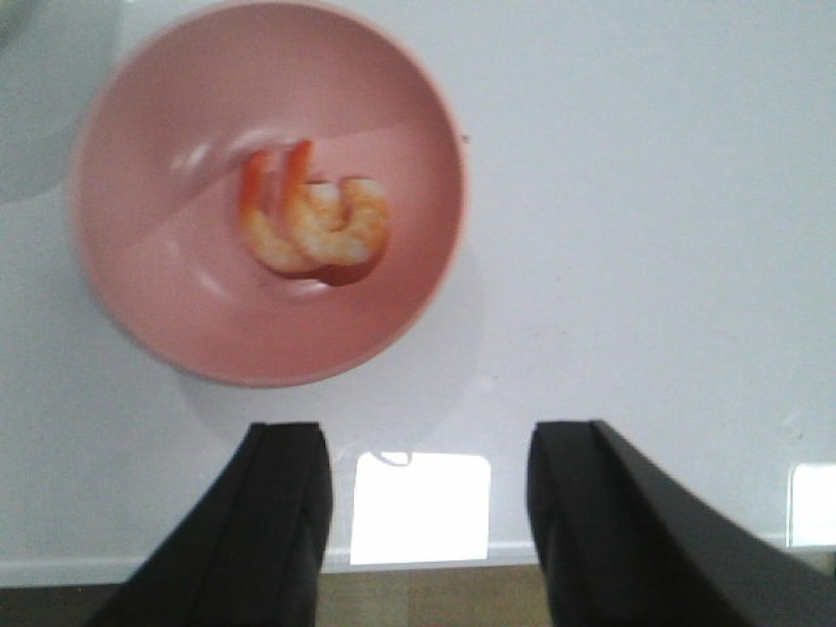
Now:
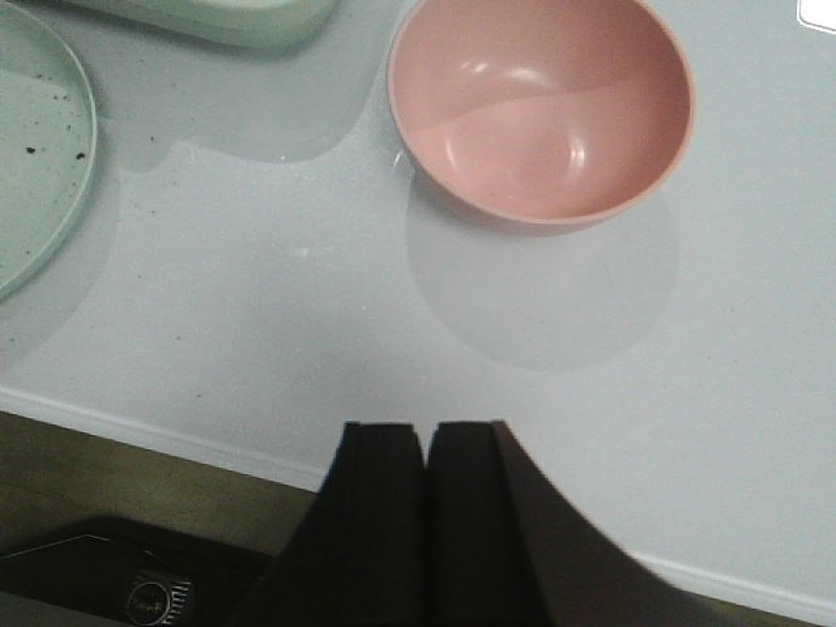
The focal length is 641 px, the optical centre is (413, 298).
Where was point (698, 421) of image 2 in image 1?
[538, 404]
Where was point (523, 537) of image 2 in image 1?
on the gripper
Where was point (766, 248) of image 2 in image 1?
[589, 204]
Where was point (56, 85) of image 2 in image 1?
out of view
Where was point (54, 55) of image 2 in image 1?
out of view
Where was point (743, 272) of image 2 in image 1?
[569, 235]
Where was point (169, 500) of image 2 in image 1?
hidden
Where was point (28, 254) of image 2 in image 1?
out of view
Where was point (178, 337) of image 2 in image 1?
out of view
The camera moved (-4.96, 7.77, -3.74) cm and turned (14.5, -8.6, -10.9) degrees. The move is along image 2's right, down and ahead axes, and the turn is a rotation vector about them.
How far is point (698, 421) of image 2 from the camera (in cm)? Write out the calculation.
Match in image 1: (538, 404)
Lens distortion: small
Without the rotation = (538, 404) rotated by (-14.5, 8.6, 10.9) degrees = (615, 625)
Shift in y = 625 − 421 = 204 px
Pixels from centre = 625 − 298 = 327 px
Depth = (focal length × move down − pixels from centre × move ahead) ÷ shift = (641 × 7.77 − 327 × (-3.74)) ÷ 204 = (4980.57 − (-1222.98)) ÷ 204 = 6203.55 ÷ 204 = 30.4 cm
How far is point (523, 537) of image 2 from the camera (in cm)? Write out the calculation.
Match in image 1: it moves with the camera, so can't triangulate
Estimated depth ≈ 7.8 cm
